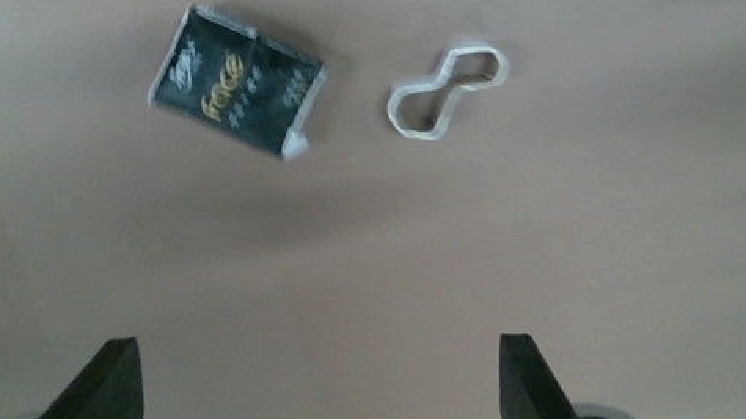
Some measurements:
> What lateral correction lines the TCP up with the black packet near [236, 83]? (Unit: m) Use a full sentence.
I need to move sideways to line up with the black packet near [236, 83], and the move is 0.052 meters left.
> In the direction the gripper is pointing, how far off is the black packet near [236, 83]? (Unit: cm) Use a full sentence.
The axial distance from the jaws to the black packet near [236, 83] is 15.8 centimeters.
